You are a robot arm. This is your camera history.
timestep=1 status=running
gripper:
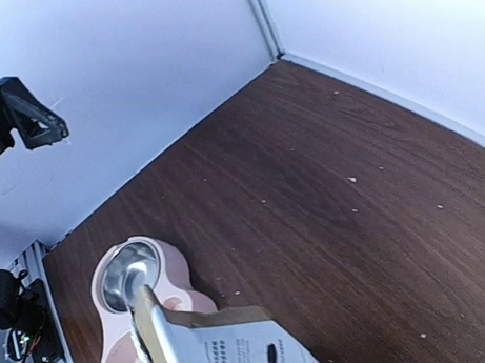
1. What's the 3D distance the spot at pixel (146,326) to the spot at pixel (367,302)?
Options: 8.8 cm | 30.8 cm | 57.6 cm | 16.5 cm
30.8 cm
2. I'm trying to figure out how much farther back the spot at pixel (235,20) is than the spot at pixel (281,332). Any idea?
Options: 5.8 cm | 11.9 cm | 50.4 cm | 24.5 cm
50.4 cm
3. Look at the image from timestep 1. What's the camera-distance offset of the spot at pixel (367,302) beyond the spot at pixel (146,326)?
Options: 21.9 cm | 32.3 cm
21.9 cm
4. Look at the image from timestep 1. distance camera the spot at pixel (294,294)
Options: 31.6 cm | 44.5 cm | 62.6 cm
44.5 cm
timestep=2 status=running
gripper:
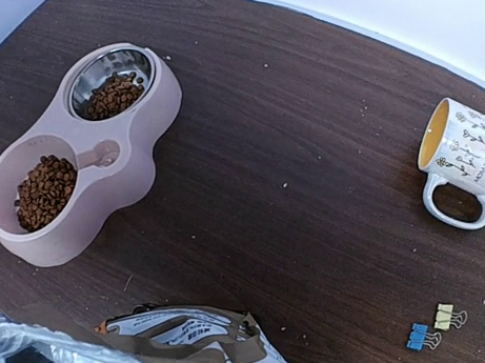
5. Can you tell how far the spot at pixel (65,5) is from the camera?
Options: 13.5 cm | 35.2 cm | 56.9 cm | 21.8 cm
56.9 cm
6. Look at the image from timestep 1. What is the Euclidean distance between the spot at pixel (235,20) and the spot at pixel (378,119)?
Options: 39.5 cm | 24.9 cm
39.5 cm
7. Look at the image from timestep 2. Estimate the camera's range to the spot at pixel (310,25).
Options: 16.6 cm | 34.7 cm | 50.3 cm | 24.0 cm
50.3 cm
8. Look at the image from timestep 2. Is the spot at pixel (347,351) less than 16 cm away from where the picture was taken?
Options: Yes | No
No
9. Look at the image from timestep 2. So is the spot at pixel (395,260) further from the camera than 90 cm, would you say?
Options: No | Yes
No
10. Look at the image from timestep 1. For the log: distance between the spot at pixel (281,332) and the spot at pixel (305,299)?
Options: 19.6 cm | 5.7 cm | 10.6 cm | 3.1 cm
19.6 cm
